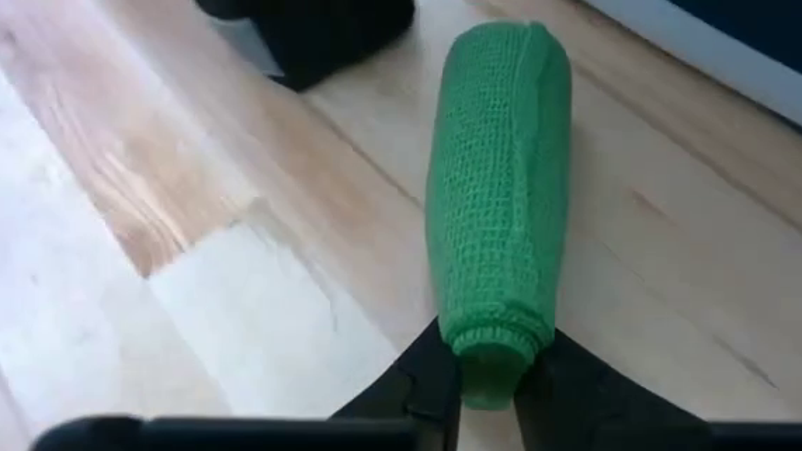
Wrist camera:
- The green roll near column 496, row 181 width in mm? Reply in plain English.
- It measures about 32mm.
